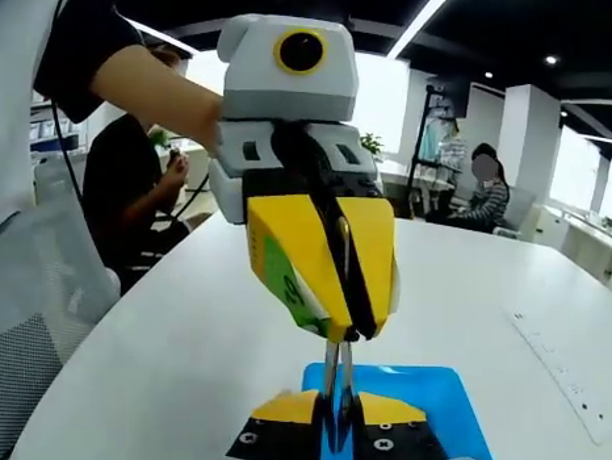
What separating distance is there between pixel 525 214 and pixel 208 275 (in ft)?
7.451

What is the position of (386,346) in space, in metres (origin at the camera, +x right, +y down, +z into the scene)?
(0.088, 0.127, 0.276)

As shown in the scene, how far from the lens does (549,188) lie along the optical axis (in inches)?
120.18

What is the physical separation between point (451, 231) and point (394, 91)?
405.4 centimetres

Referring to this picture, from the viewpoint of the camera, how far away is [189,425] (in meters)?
0.166

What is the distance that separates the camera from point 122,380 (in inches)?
7.57

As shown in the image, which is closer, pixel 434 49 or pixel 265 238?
pixel 265 238

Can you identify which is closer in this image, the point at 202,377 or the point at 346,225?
the point at 346,225

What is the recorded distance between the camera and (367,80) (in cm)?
394.1

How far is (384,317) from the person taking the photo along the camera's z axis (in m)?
0.065

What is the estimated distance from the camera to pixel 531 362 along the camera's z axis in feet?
0.766

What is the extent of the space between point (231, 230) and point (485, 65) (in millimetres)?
4477

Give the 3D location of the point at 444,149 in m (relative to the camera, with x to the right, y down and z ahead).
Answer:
(1.004, -0.636, 1.828)

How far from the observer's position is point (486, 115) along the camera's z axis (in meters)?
3.693

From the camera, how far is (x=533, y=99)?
268.6cm

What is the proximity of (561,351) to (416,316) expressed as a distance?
24.4 centimetres

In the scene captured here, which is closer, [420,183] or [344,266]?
[344,266]
